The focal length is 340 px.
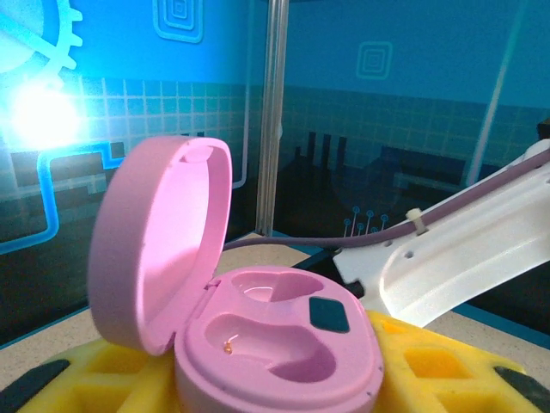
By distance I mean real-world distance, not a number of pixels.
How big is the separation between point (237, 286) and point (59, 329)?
61.5 cm

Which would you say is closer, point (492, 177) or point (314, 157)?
point (492, 177)

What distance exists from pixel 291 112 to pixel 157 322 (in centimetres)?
85.3

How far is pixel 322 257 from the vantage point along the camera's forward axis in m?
0.241

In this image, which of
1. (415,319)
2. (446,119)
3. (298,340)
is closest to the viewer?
(298,340)

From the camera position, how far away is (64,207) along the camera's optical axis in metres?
0.562

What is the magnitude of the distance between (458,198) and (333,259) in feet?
0.299

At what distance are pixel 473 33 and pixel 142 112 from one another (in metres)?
0.626

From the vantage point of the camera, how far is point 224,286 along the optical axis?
0.082 m

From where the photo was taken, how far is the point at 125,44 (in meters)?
0.572

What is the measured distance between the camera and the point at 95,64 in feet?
1.782

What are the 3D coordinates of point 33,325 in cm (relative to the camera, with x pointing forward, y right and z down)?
(57.0, -41.5, 20.6)

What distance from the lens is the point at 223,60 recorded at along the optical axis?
2.458 ft

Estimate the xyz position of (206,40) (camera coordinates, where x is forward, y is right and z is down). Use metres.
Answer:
(0.698, -0.143, -0.348)

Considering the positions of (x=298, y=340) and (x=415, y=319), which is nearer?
(x=298, y=340)

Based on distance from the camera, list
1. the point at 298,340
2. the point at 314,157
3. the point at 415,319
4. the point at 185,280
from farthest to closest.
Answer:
the point at 314,157 → the point at 415,319 → the point at 185,280 → the point at 298,340

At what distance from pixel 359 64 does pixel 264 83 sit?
25.1cm

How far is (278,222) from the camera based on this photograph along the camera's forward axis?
3.275 feet

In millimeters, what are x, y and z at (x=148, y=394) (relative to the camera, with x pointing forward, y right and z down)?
(53, -20, 30)

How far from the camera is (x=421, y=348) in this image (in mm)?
66

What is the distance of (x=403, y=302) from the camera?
197 millimetres

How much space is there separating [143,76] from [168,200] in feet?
2.062

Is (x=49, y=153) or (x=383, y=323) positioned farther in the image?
(x=49, y=153)
